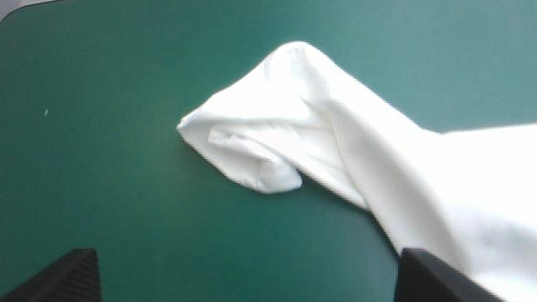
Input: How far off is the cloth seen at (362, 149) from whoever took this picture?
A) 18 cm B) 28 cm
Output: B
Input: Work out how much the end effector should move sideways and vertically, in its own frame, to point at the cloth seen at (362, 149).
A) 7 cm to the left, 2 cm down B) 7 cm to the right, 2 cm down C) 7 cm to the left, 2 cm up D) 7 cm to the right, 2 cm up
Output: B
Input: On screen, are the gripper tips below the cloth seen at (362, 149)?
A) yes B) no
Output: A
